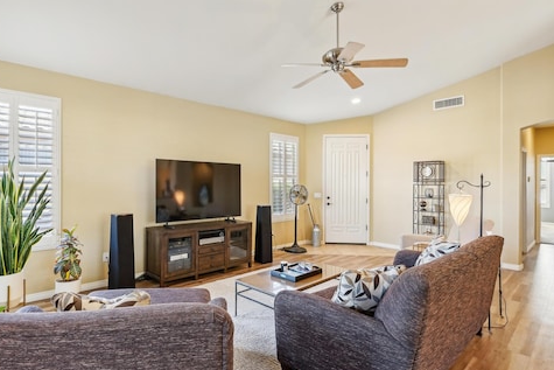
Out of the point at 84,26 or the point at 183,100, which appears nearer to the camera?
the point at 84,26

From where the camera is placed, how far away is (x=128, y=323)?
35.5 inches

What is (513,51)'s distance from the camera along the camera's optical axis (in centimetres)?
490

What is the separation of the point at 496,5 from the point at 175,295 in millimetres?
4240

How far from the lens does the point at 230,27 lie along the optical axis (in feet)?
9.85

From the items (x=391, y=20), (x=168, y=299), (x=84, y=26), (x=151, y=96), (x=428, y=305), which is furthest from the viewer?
(x=151, y=96)

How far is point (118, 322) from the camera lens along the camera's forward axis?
2.94ft

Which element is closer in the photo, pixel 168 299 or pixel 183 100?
pixel 168 299

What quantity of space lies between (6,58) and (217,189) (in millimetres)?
2959

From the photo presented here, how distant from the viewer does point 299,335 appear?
6.57ft

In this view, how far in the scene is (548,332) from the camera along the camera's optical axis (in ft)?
10.2

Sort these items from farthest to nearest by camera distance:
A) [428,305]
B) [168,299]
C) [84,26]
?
[84,26] > [168,299] > [428,305]

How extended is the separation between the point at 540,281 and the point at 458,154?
7.19 ft

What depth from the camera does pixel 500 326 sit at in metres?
3.19

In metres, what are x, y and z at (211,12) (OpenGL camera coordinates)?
(-0.61, 1.57, -2.73)

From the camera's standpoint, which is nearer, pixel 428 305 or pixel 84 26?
pixel 428 305

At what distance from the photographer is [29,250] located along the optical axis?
8.60 ft

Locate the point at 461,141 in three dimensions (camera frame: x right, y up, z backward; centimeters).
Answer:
(313, 75, -574)

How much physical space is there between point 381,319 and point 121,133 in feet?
12.0

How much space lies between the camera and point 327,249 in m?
6.41

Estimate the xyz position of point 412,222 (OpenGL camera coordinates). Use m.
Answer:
(2.52, -0.71, -6.24)

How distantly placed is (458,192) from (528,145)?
223 cm

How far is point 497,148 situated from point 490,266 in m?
3.87
